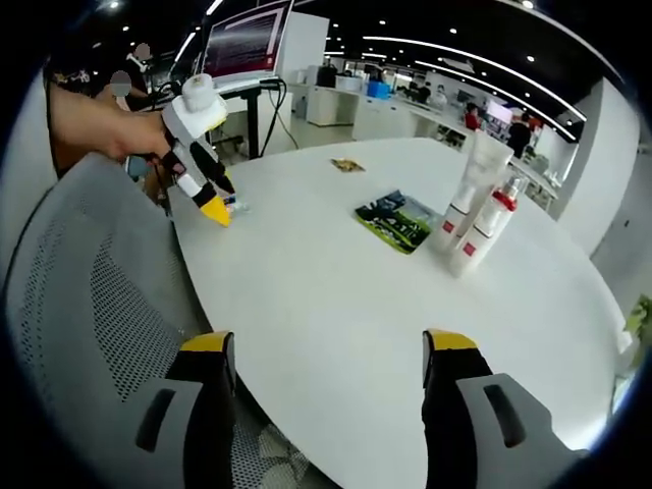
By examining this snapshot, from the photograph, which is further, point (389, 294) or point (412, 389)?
point (389, 294)

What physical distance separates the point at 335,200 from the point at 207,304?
26.0 centimetres

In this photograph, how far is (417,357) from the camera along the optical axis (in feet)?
0.60

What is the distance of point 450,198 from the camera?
448 millimetres

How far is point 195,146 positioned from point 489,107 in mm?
5337

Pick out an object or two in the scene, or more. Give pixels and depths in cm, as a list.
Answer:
- bottles [480, 219]: 21.5 cm

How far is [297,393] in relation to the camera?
0.488ft

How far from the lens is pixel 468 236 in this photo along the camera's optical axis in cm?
23.1

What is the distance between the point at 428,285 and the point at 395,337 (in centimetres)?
9.0

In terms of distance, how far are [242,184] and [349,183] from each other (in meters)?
0.21

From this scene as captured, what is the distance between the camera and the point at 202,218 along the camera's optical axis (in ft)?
0.96

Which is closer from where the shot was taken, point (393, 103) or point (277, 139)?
point (277, 139)

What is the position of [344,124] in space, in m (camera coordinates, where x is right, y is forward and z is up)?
(0.325, 3.719, 2.232)

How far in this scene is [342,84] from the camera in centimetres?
275.6

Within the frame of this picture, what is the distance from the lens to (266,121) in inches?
68.21

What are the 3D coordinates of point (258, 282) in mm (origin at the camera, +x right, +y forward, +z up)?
(-77, 229, -47)

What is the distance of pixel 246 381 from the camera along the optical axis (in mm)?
148

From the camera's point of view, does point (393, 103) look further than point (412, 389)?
Yes
